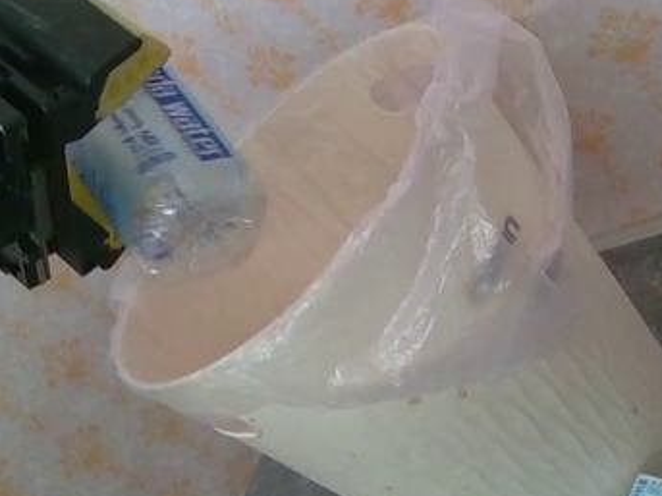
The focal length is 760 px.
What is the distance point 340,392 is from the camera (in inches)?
13.27

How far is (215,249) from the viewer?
0.362 m

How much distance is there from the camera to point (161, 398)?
1.269ft

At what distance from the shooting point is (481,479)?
1.326 ft

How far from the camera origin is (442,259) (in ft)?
1.060

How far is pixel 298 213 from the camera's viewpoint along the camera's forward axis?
57.8cm

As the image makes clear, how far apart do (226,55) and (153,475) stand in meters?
0.459

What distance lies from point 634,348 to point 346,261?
0.233 meters

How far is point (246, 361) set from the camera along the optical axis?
1.100 feet

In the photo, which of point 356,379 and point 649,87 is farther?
point 649,87

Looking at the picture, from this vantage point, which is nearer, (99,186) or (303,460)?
(99,186)

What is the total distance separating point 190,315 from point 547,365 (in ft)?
0.797

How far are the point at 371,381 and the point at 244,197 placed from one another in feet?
0.329

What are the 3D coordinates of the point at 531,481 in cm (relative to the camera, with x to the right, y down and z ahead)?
(11.4, 13.4, 41.3)

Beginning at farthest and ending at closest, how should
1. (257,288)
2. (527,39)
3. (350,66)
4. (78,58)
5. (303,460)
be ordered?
(257,288) → (350,66) → (303,460) → (527,39) → (78,58)

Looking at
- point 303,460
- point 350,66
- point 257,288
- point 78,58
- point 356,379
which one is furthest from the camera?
point 257,288

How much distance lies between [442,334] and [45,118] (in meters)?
0.177

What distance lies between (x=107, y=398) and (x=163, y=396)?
0.497 metres

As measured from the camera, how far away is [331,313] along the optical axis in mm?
321

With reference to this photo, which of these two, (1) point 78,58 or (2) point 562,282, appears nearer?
(1) point 78,58

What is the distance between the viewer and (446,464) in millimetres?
393

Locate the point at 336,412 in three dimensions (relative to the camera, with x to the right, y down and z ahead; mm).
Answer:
(3, 79, 360)

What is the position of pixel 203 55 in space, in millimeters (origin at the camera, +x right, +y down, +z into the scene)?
(-113, -174, 722)
